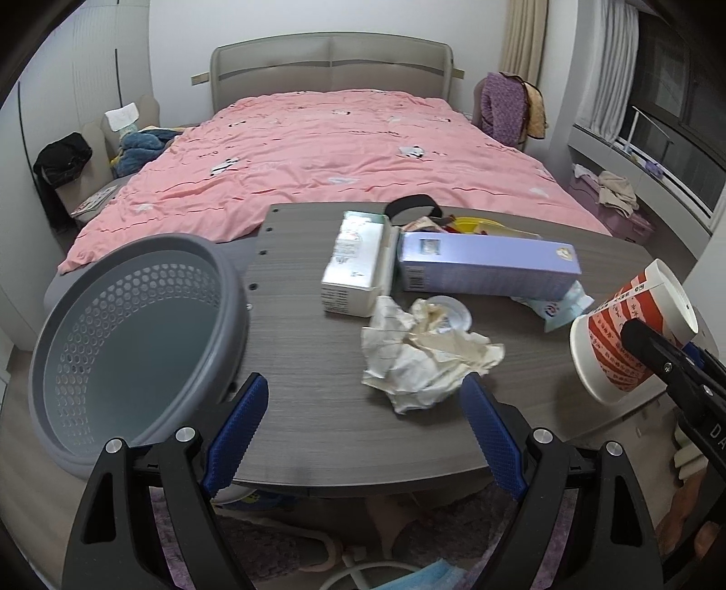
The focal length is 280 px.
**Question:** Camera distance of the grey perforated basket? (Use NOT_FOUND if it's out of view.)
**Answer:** 28.0 cm.

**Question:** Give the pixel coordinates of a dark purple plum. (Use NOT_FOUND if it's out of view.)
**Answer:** NOT_FOUND

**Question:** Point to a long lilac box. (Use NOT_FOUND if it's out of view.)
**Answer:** [486, 268]

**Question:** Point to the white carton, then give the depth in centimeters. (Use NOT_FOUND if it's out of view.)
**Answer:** [352, 268], 20.9 cm

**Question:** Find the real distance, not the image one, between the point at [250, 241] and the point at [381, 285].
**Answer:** 37.9 cm.

